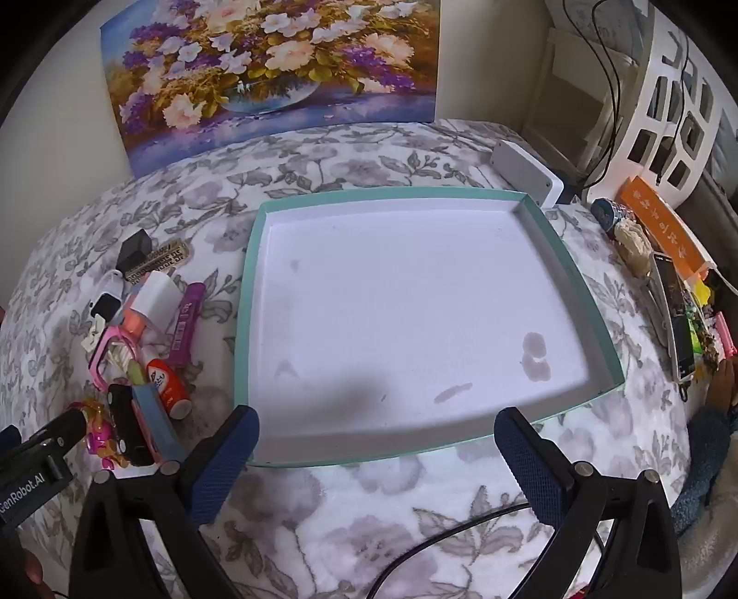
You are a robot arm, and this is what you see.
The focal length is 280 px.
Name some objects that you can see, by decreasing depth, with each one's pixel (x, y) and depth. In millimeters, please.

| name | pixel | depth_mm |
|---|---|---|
| white rectangular device | [524, 172] | 285 |
| white shallow box | [377, 323] | 210 |
| purple glue stick | [179, 355] | 187 |
| red glue bottle | [173, 395] | 162 |

